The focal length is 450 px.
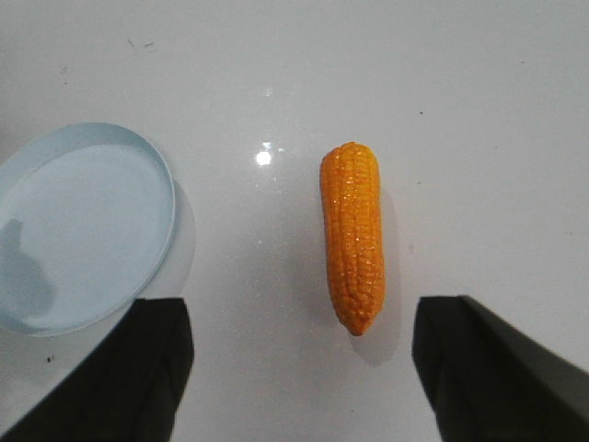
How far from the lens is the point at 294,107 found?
404mm

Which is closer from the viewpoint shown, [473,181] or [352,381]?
[352,381]

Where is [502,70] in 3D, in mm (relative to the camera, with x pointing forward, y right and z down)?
(382, 176, -117)

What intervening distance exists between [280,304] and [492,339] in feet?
0.834

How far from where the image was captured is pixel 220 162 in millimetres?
394

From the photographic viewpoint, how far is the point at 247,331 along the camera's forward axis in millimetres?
332

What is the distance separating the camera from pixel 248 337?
33.1 cm

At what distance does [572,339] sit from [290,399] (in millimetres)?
188

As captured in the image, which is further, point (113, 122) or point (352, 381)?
point (113, 122)

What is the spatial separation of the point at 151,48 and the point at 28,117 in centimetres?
14.0

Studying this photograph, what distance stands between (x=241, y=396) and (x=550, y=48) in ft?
1.217

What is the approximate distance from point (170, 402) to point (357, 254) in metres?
0.211

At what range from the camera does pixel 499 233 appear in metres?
0.329

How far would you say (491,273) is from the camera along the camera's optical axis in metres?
0.319

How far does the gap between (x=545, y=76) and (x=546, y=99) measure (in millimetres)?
23

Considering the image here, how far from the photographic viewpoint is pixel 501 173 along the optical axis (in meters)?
0.347

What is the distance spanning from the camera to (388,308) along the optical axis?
12.68 inches

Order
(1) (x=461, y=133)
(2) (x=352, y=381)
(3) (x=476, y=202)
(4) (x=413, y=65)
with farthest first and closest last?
1. (4) (x=413, y=65)
2. (1) (x=461, y=133)
3. (3) (x=476, y=202)
4. (2) (x=352, y=381)

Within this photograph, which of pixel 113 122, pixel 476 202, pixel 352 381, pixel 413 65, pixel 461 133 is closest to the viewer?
pixel 352 381

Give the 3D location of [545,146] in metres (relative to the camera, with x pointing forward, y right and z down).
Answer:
(0.349, 0.194, -0.048)

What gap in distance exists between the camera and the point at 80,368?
86 millimetres

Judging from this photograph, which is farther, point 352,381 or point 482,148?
point 482,148

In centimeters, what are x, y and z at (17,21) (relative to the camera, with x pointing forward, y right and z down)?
(51.4, -30.9, -21.3)
